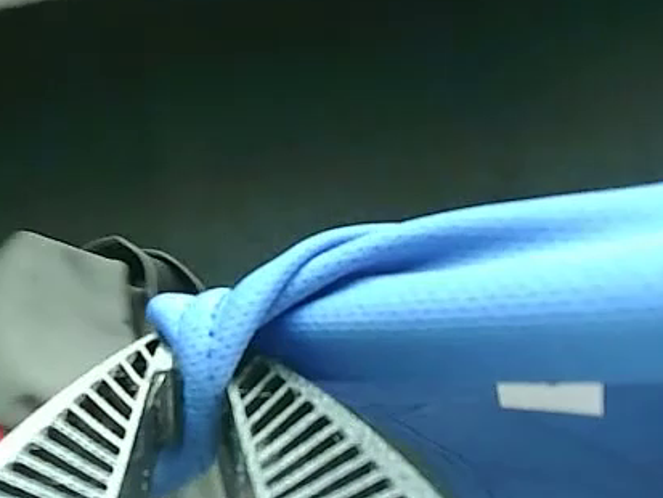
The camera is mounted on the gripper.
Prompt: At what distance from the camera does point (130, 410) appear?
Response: About 0.110 meters.

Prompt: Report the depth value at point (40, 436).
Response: About 0.096 meters.

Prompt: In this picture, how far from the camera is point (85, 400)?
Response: About 0.108 meters.

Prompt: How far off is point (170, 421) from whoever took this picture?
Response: About 0.120 meters.

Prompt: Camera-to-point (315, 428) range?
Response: About 0.106 meters.

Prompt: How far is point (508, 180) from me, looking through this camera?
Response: About 0.428 meters.

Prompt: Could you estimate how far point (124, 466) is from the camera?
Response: About 0.096 meters.

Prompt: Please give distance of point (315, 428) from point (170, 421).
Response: About 0.029 meters.

